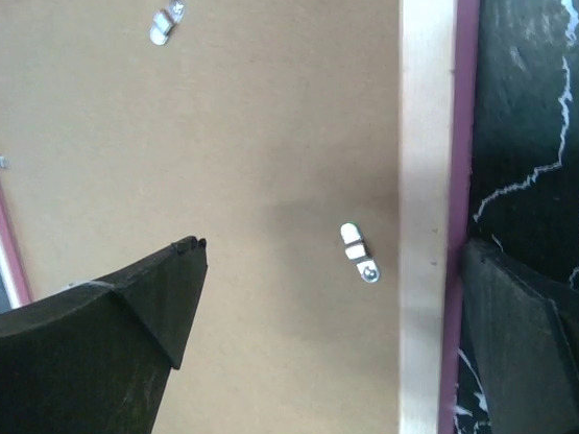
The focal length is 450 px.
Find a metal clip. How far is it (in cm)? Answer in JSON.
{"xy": [357, 252], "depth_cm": 17.6}
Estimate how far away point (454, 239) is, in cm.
15.1
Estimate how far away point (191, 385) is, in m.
0.271
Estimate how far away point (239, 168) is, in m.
0.195
